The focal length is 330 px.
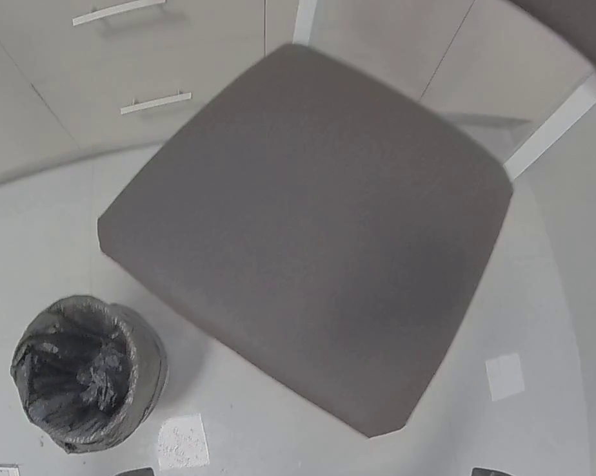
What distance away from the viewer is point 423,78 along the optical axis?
733 millimetres

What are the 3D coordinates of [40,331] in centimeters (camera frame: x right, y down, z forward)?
(-42.8, 13.4, 45.5)

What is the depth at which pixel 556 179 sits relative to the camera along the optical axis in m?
0.83

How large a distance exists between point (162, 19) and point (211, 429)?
0.79m

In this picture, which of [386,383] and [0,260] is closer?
[386,383]

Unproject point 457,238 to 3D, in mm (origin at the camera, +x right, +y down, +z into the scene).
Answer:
(171, -4, 340)

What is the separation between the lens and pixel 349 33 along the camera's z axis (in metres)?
0.61

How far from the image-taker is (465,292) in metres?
0.32

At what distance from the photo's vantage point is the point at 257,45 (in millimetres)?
611

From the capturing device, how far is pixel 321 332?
288 millimetres

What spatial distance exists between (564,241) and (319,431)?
86.3 centimetres

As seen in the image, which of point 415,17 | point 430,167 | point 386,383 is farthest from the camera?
point 415,17

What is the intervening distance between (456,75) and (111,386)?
0.95m

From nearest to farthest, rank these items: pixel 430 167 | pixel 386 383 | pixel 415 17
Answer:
pixel 386 383 < pixel 430 167 < pixel 415 17

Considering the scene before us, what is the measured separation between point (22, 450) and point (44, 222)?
589 millimetres

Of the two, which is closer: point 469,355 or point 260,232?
point 260,232

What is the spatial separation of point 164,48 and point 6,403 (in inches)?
34.54

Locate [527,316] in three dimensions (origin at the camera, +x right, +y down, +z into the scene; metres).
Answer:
(0.628, 0.189, 0.778)

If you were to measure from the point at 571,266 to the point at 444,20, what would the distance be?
2.389ft

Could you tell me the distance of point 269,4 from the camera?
532 millimetres

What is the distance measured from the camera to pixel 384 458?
24.56 inches

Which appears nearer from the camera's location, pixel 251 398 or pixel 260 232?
pixel 260 232

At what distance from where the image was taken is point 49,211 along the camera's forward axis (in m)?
0.80
